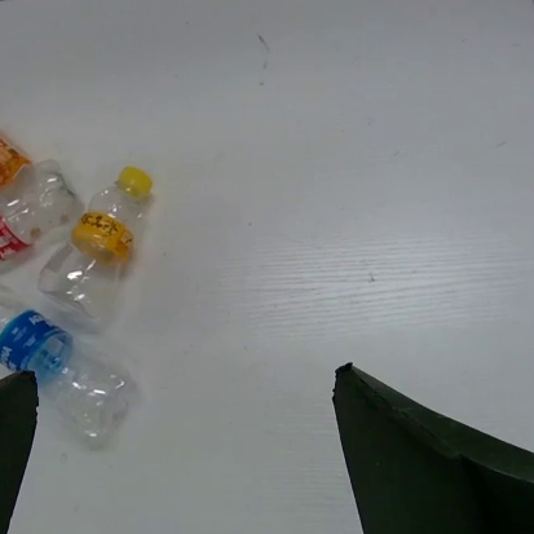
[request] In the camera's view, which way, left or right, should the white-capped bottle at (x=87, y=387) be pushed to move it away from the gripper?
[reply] left
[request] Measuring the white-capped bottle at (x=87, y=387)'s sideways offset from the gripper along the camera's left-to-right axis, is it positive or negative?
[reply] negative
